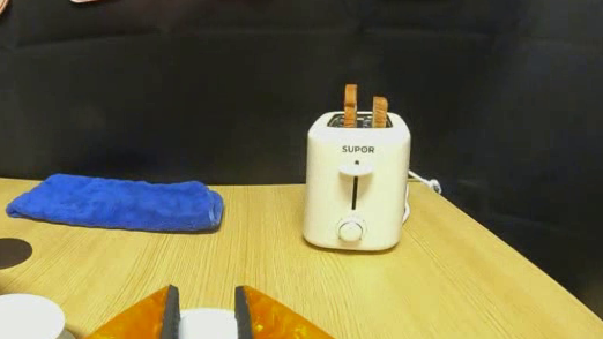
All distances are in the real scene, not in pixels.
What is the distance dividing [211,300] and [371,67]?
44.6cm

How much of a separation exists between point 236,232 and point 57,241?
0.257 m

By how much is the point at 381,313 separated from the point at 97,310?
0.273 m

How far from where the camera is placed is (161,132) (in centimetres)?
61.4

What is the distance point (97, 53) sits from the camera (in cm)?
54.0

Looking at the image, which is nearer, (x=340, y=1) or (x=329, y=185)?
(x=329, y=185)

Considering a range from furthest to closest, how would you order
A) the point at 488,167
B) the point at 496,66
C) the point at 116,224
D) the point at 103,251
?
the point at 488,167 > the point at 496,66 > the point at 116,224 > the point at 103,251

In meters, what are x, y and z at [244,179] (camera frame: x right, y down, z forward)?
(-0.104, 0.021, 0.670)

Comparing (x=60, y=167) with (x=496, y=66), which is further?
(x=60, y=167)

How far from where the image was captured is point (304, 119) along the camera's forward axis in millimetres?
613

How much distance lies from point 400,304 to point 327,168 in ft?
0.614

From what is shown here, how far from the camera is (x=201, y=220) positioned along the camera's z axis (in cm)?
50.0

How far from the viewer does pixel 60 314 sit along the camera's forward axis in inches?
8.15

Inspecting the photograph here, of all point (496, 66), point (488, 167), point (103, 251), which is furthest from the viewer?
point (488, 167)

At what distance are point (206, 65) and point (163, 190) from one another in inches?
9.92

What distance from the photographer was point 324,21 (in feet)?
1.743

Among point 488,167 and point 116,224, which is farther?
point 488,167

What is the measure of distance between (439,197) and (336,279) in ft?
0.977

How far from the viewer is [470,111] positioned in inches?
23.13

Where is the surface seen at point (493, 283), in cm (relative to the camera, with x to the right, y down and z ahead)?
(22.2, 14.5, 35.3)

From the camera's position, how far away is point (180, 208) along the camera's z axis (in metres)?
0.525

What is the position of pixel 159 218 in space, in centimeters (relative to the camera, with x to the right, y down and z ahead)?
(-19.9, 8.4, 49.7)

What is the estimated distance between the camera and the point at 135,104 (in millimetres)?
588
